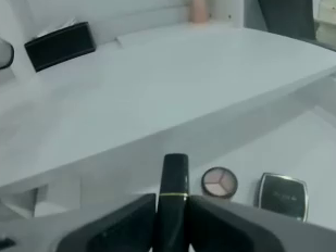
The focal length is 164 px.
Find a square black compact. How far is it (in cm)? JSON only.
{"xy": [281, 194], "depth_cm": 17.4}
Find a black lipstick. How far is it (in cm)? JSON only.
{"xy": [173, 204], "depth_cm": 10.7}
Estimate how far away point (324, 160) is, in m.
0.22
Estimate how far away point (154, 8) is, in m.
0.59
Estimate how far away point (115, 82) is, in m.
0.24
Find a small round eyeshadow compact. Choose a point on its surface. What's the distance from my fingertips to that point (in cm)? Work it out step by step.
Where the fingertips would meet: at (167, 194), depth ≈ 10.7 cm
Small round eyeshadow compact: at (220, 182), depth ≈ 20.7 cm
Forward = object depth − fingertip depth = 20.7 − 10.7 = 10.0 cm
Right of the fingertips ≈ 6.4 cm
Down from the fingertips ≈ 3.4 cm
Straight-line distance = √(forward² + right² + down²) = √(10.0² + 6.4² + 3.4²) = 12.3 cm
